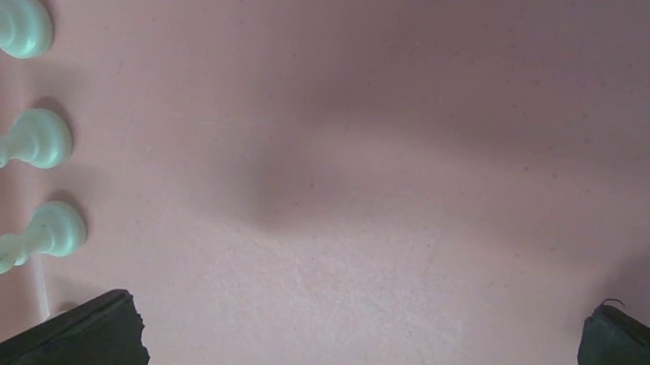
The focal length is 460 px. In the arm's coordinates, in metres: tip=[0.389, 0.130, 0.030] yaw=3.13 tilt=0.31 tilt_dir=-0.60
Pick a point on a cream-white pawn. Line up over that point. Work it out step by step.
Cream-white pawn: pixel (39, 139)
Going straight down, the gripper lands at: (381, 287)
Gap right in the picture ~ -0.088 m
Gap up in the picture ~ 0.033 m
Picture right, in the arm's axes = (cos(yaw), sin(yaw)) = (cos(3.13), sin(3.13)) = (-1.000, 0.012)
Picture up, in the arm's axes = (-sin(yaw), cos(yaw)) = (-0.012, -1.000)
Move = gap right * picture right + gap up * picture up = -0.088 * (-1.000, 0.012) + 0.033 * (-0.012, -1.000) = (0.088, -0.034) m
Goal = tip + move = (0.389, 0.130) + (0.088, -0.034) = (0.477, 0.096) m
Length of the move = sqrt(0.088**2 + (-0.034)**2) = 0.094 m
Lined up before the move (within 0.02 m)? 0.094 >= 0.02, so no
